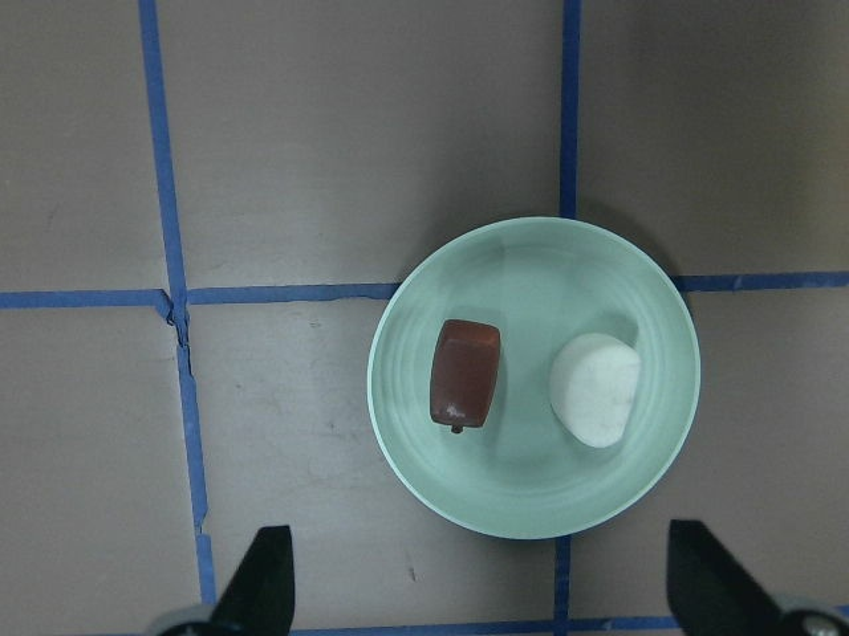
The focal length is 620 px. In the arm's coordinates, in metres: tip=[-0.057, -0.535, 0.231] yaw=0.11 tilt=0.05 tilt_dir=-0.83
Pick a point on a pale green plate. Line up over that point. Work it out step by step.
Pale green plate: at (549, 281)
Spot straight below the gripper: (441, 371)
Offset right in the picture ≈ 0.068 m
Offset up in the picture ≈ 0.046 m
Picture right, in the arm's axes = (cos(yaw), sin(yaw)) = (cos(0.11), sin(0.11)) = (0.994, 0.110)
Picture up, in the arm's axes = (-sin(yaw), cos(yaw)) = (-0.110, 0.994)
Move = offset right × picture right + offset up × picture up = 0.068 × (0.994, 0.110) + 0.046 × (-0.110, 0.994) = (0.063, 0.053) m
Goal = tip + move = (-0.057, -0.535) + (0.063, 0.053) = (0.006, -0.482) m
Distance to move = √(0.063² + 0.053²) = 0.082 m
Lined up before the move (within 0.02 m)? 0.082 ≥ 0.02, so no
